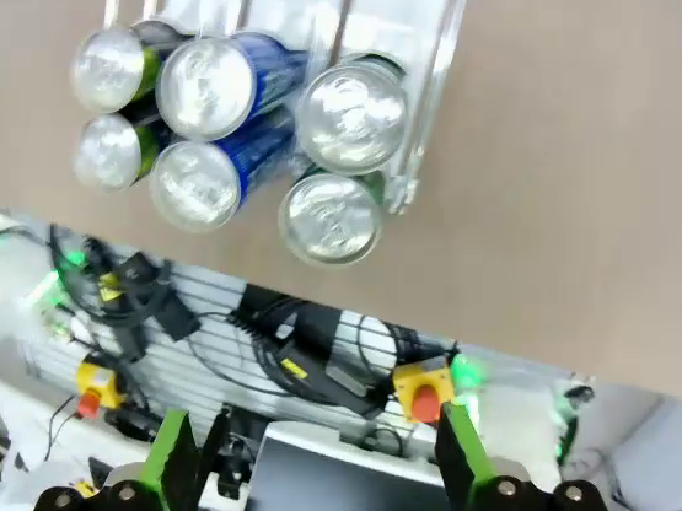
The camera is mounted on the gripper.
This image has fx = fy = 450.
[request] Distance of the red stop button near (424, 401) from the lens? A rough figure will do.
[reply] 53 cm.
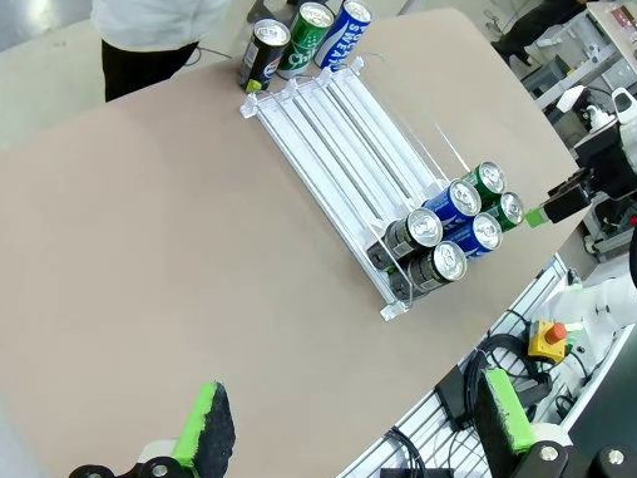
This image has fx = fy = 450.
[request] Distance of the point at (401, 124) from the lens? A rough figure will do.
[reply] 78 cm.
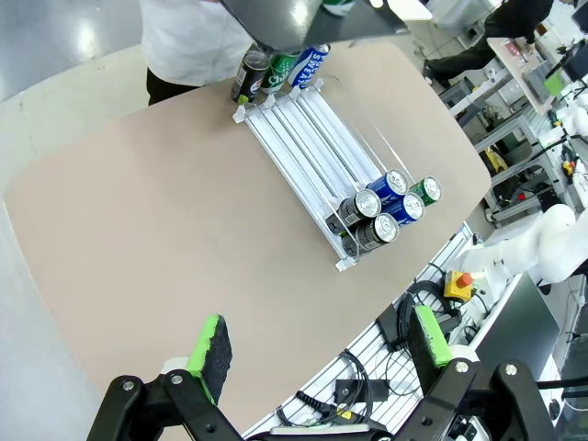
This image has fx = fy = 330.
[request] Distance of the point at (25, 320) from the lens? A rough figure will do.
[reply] 98 cm.
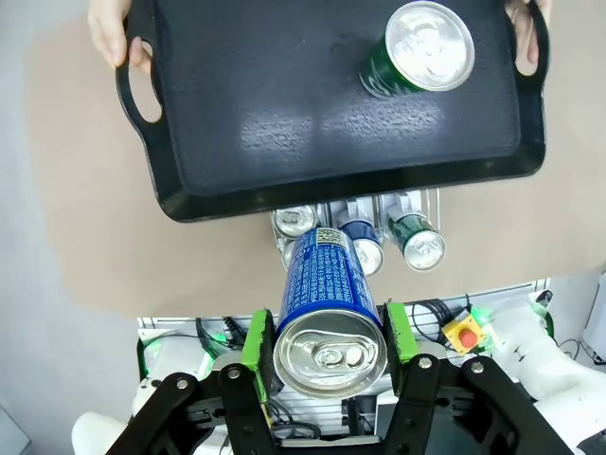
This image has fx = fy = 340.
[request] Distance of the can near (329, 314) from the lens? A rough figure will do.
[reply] 13 cm.
